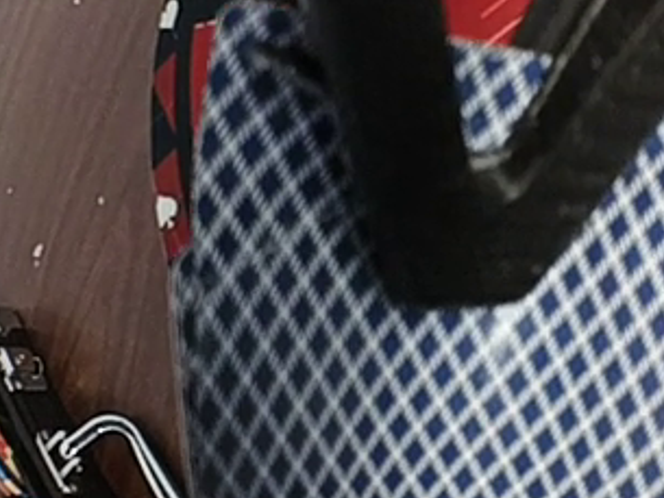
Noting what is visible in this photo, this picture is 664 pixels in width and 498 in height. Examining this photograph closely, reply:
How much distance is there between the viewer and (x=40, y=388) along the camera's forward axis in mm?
337

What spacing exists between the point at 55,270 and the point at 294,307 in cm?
32.2

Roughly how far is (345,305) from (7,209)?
1.218 feet

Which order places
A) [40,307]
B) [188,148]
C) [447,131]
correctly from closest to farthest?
[447,131], [188,148], [40,307]

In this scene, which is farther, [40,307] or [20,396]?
[40,307]

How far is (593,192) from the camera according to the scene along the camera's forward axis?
0.064m

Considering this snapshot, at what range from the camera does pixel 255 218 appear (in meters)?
0.067

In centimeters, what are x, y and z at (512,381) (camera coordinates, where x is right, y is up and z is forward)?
(1.7, -1.3, 6.8)

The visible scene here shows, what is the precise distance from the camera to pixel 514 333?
0.068m

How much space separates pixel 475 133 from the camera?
0.067 meters

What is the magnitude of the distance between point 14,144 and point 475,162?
385 mm

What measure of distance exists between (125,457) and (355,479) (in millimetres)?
280

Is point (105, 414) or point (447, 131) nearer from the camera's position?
point (447, 131)

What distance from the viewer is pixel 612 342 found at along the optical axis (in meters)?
0.066

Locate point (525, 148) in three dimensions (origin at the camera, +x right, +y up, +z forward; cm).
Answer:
(1.8, 0.9, 6.5)

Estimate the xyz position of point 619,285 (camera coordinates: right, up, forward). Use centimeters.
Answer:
(2.7, -0.4, 6.6)

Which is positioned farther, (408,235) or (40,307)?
(40,307)

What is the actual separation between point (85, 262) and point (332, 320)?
0.303 m

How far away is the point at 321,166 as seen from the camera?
0.218ft

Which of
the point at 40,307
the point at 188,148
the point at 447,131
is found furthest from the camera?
the point at 40,307

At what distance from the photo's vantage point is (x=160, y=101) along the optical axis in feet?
1.077

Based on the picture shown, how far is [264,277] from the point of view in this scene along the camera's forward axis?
0.224ft
